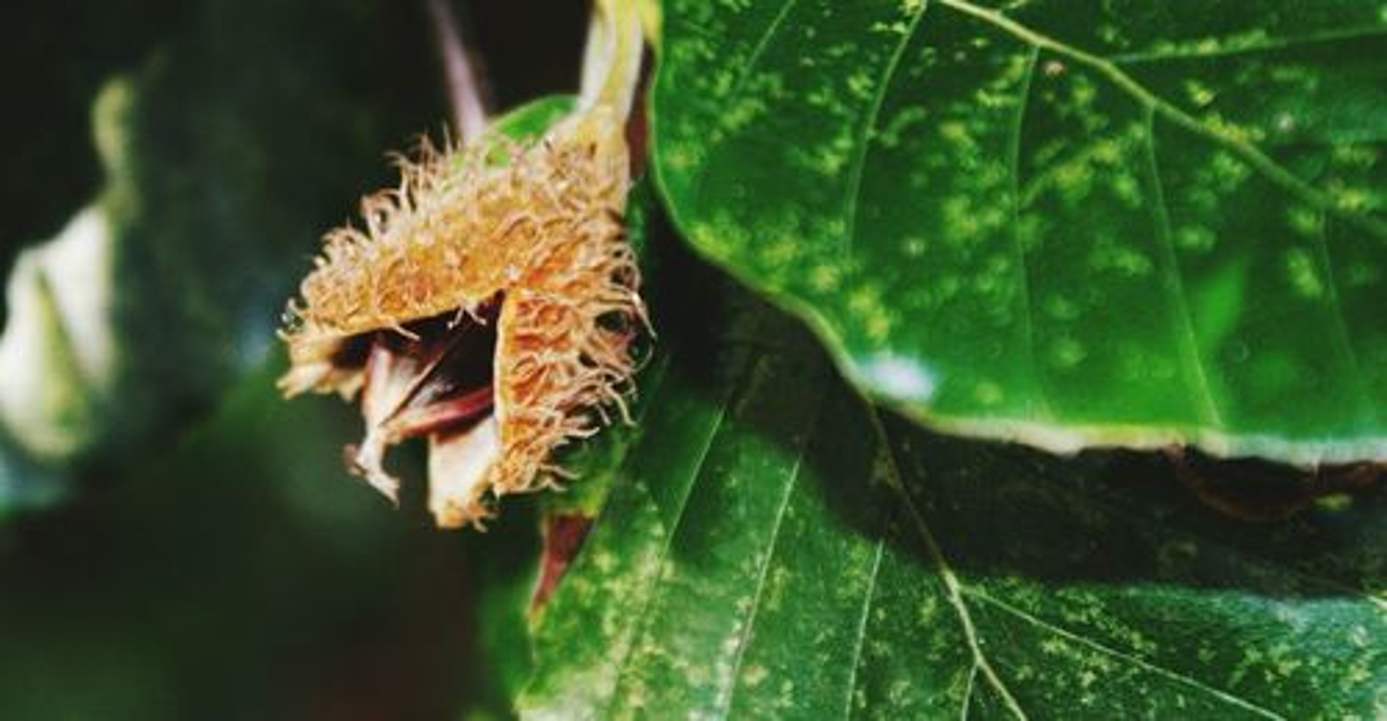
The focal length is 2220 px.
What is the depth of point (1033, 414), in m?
0.097
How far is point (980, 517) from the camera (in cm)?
11.7
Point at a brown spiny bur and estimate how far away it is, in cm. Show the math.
Position in the image: (481, 311)
Edges: (375, 483), (608, 112)
Apparent span = sqrt((608 - 375)^2 + (483 - 112)^2) = 438 px
True span ≈ 2.3 cm
Depth = focal length * true span / apparent span = 2220 * 2.3 / 438 = 11.7 cm
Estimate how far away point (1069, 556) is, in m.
0.116
